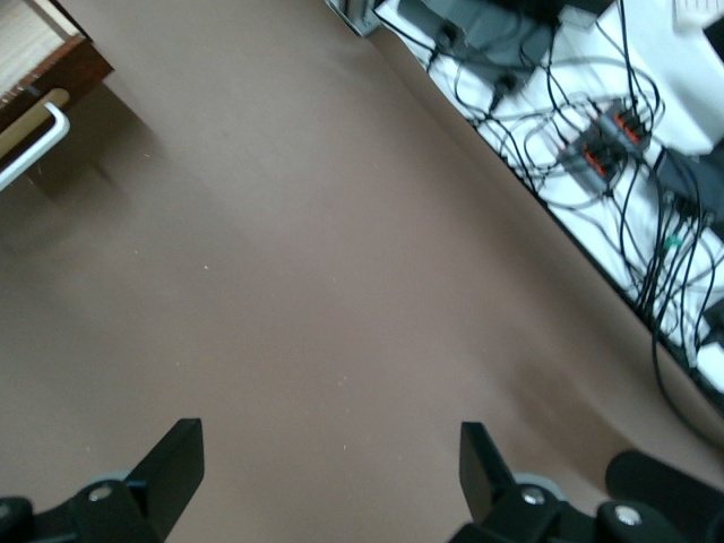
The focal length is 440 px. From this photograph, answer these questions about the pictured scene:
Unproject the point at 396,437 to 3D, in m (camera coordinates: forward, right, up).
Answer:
(0.671, 0.049, -0.252)

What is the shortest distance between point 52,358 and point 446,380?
1.902ft

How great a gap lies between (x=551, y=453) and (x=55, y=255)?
0.81 metres

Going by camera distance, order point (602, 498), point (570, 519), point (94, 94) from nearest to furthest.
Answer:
point (570, 519) < point (94, 94) < point (602, 498)

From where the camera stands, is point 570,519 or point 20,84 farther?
point 20,84

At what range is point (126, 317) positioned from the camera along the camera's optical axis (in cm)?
63.4

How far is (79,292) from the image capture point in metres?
0.63

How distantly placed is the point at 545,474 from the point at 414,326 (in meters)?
0.32

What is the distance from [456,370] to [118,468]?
51.9 cm

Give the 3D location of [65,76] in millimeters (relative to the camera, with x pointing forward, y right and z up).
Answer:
(501, -346, 228)

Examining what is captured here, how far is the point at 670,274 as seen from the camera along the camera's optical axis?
729mm

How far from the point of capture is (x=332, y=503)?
2.153ft

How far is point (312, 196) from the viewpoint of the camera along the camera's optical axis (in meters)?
0.67

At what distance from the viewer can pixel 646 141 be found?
71.9cm

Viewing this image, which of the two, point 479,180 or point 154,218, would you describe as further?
point 479,180

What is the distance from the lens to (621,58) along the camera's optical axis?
0.73m

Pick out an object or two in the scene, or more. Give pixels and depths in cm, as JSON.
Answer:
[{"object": "handle", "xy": [48, 138], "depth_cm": 50.7}]

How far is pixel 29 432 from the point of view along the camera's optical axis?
61.4 centimetres
